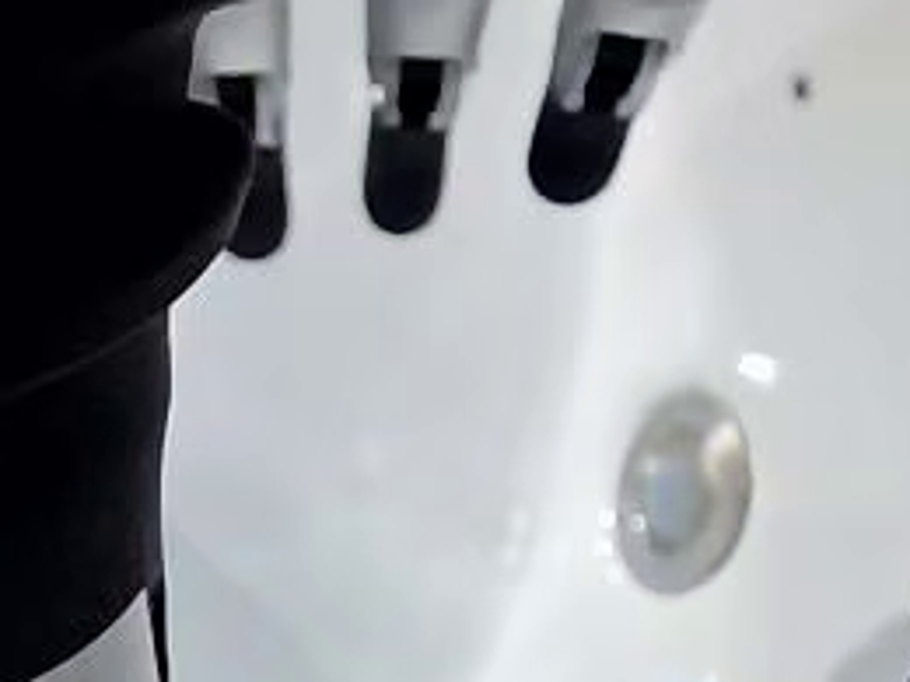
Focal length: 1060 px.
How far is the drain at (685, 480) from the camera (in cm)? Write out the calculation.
True span: about 5.3 cm
Edge pixels: (675, 593), (693, 391)
Span in the image = sqrt((693 - 675)^2 + (593 - 391)^2) = 203 px
Distance from the camera = focal length * true span / span in the image = 1060 * 5.3 / 203 = 27.7 cm
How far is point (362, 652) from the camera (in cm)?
34.9
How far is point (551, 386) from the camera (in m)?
0.33
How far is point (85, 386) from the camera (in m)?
0.06
